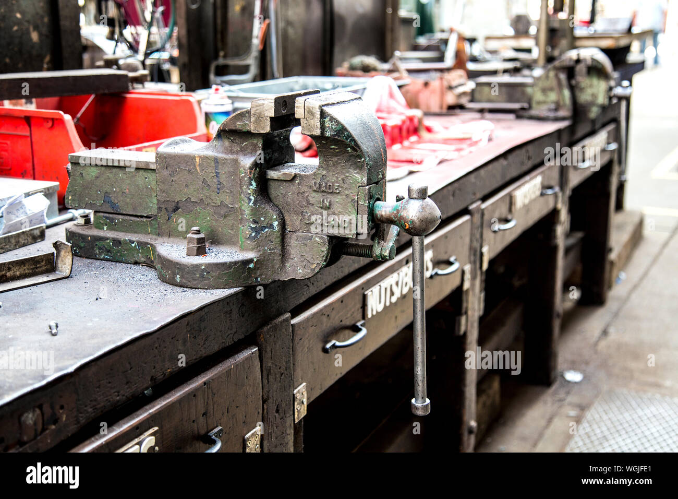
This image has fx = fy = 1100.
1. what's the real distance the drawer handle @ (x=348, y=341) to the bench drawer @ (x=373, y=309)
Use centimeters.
13.1 cm
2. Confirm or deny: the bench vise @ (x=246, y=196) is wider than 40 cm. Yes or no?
no
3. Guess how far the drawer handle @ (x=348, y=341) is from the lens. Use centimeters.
163.4 cm
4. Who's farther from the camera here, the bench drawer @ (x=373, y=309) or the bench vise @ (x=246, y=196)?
the bench drawer
